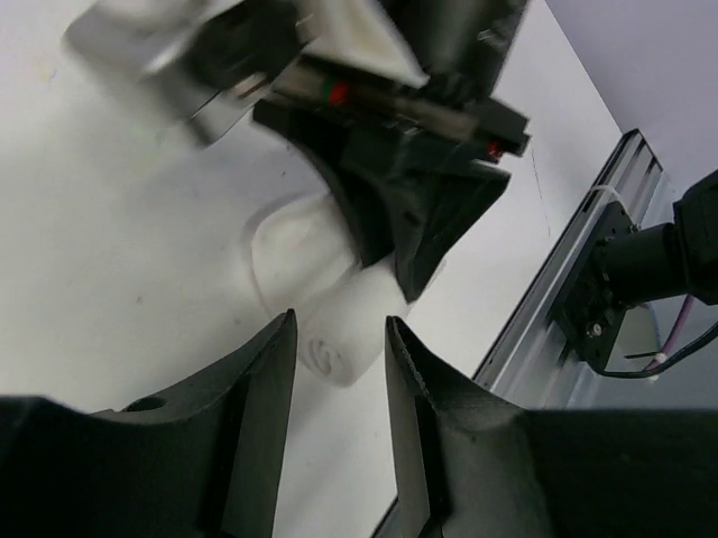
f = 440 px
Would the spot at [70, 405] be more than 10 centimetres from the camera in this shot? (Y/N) Y
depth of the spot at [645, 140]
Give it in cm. 58.7 centimetres
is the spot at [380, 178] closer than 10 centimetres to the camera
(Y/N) N
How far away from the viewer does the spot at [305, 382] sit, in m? 0.216 metres
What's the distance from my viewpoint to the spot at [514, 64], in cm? 43.7 centimetres
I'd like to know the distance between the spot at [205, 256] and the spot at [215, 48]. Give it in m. 0.133 metres
